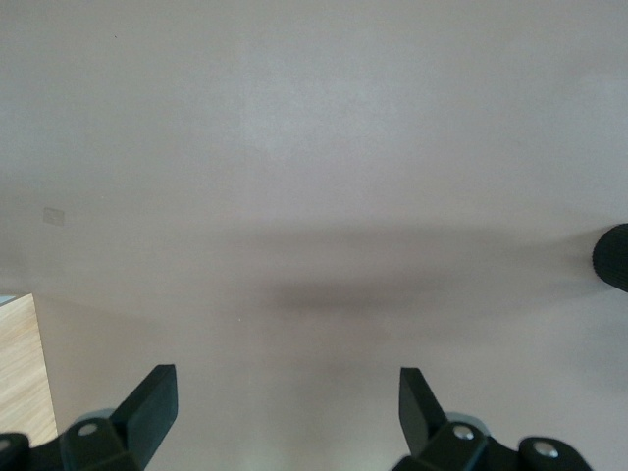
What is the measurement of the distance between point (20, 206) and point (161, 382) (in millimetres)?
552

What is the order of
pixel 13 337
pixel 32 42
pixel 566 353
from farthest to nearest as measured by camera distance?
pixel 566 353
pixel 13 337
pixel 32 42

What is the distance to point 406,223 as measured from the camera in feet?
1.74

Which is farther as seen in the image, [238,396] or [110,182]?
[238,396]

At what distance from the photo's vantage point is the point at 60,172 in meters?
0.53

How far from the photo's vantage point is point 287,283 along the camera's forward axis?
55.2 centimetres

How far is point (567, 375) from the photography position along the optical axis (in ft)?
1.88

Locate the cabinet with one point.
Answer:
[23, 367]

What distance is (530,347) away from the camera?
56.6cm

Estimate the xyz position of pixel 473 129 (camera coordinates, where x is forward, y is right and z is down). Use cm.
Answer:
(50.5, 21.0, -14.4)

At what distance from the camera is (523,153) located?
1.674 feet

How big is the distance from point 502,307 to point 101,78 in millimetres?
644

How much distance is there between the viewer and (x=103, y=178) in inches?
20.71

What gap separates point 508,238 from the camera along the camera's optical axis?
0.53 meters

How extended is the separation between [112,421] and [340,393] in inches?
20.39

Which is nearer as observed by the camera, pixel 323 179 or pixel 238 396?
pixel 323 179

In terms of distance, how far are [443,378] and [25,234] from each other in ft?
2.15

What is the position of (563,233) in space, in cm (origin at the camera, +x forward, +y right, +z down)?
(53.1, 34.9, -0.6)
